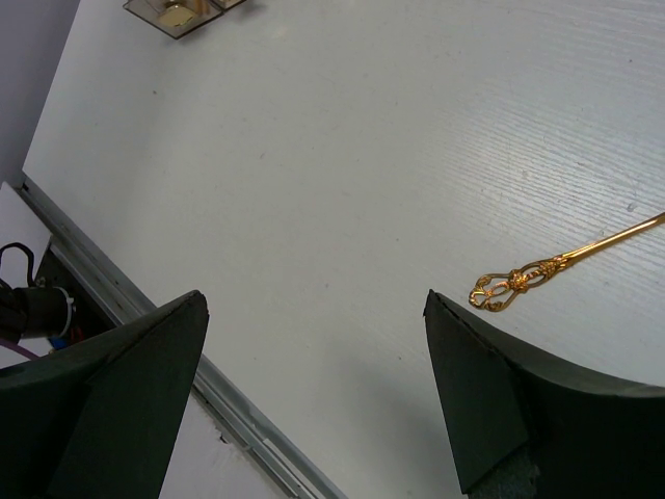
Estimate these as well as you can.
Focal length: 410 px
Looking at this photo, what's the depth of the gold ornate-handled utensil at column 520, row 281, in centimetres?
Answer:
about 27.1 centimetres
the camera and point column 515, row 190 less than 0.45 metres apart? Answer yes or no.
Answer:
yes
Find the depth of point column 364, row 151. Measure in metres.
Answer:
about 0.338 metres
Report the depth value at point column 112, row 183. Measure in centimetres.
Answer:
about 51.5 centimetres
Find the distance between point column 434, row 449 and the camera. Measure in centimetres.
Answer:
about 29.0 centimetres
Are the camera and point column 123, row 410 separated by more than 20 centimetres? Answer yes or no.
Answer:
no
